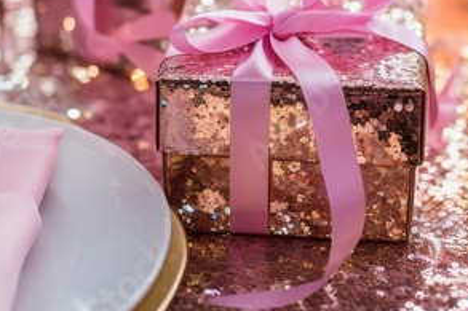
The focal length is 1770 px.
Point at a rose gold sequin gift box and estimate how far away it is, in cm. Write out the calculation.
Position in the image: (291, 134)
Edges: (160, 137), (425, 131)
Size in the image = √((425 − 160)² + (137 − 131)²) = 265 px
Physical size ≈ 9.7 cm
Distance = focal length × physical size / size in the image = 1770 × 9.7 / 265 = 64.8 cm
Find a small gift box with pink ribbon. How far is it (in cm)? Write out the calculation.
Position in the image: (294, 112)
Edges: (160, 99), (425, 125)
Size in the image = √((425 − 160)² + (125 − 99)²) = 266 px
Physical size ≈ 9.8 cm
Distance = focal length × physical size / size in the image = 1770 × 9.8 / 266 = 65.2 cm
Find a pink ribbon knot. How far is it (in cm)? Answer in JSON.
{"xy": [315, 93], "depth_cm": 63.7}
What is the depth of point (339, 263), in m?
0.637
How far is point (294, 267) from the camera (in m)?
0.644
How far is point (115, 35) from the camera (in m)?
0.778
